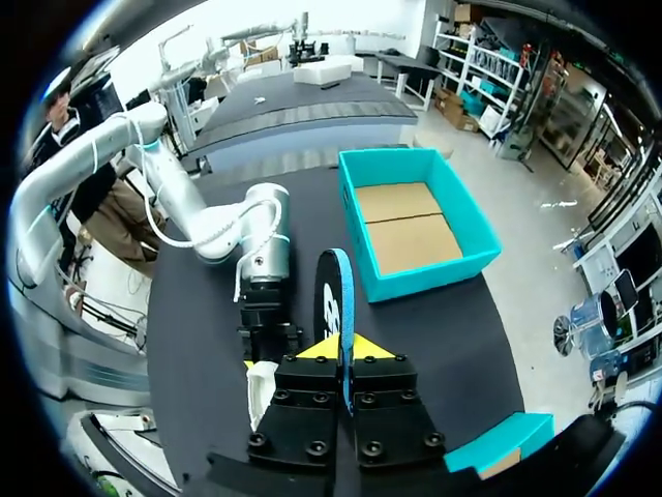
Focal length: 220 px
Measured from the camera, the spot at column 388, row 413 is 2.4 inches away.
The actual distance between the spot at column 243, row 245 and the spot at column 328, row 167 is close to 17.8 inches.
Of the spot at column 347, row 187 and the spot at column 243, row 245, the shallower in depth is the spot at column 243, row 245.
